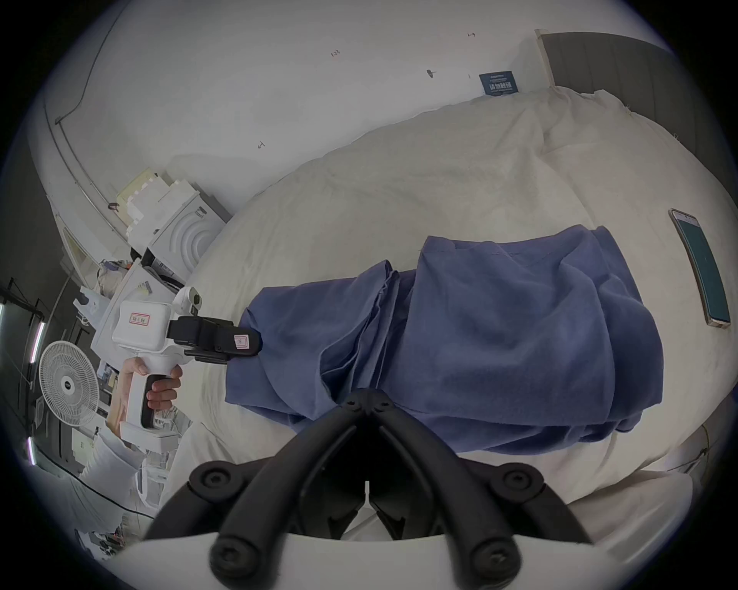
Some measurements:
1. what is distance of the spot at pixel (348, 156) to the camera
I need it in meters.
0.647
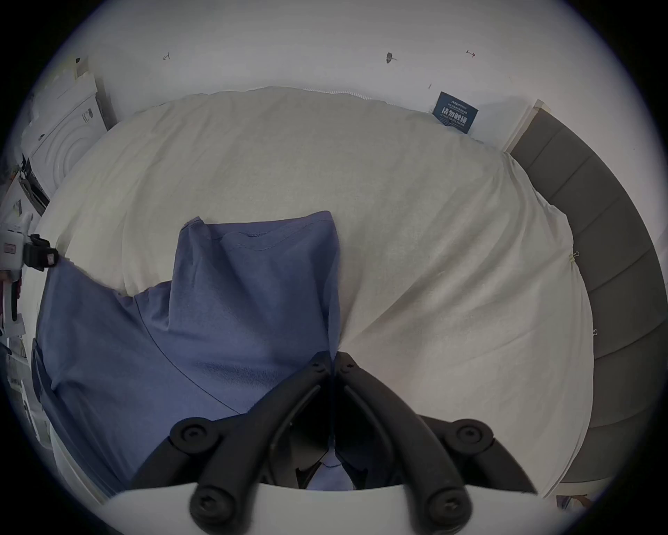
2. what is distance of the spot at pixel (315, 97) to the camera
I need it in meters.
0.438
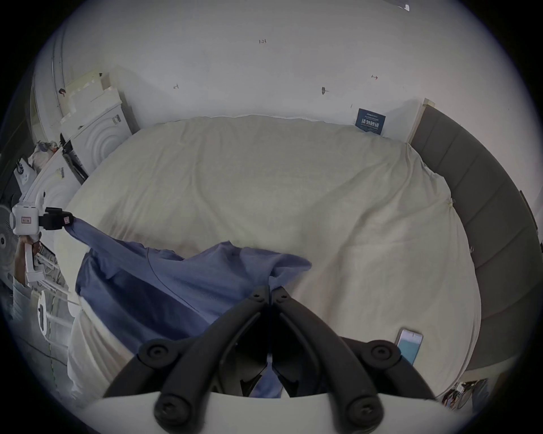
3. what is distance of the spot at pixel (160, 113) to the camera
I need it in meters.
0.919
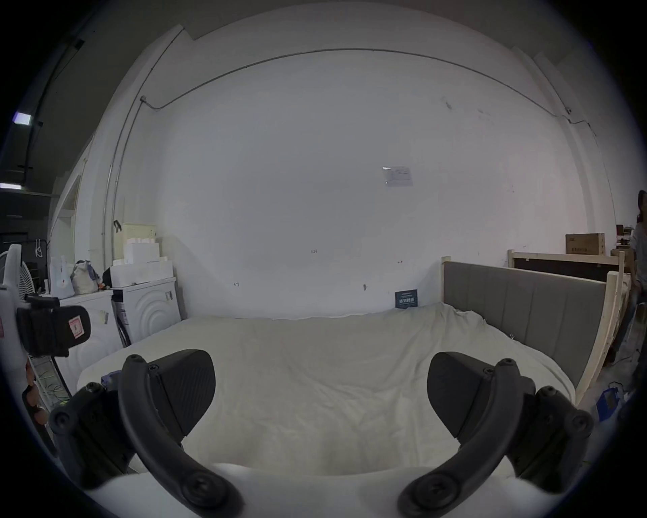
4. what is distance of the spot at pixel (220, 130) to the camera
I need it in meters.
1.377
